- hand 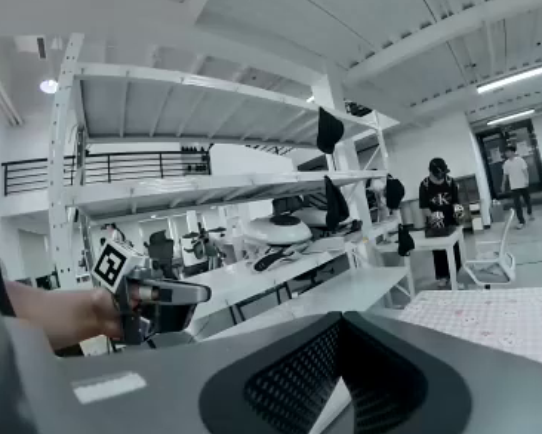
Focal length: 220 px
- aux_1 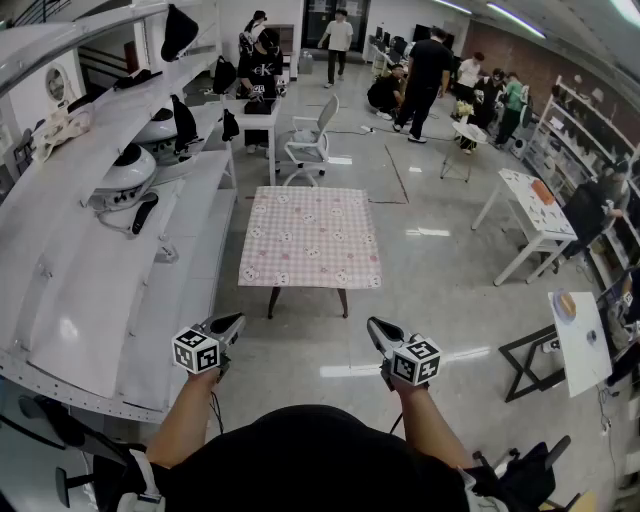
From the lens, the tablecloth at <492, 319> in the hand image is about 0.56 meters away.
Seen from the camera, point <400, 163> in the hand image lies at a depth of 4.39 meters.
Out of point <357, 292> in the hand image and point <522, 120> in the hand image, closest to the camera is point <357, 292> in the hand image.
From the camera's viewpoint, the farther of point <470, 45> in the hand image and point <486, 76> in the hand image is point <486, 76> in the hand image.
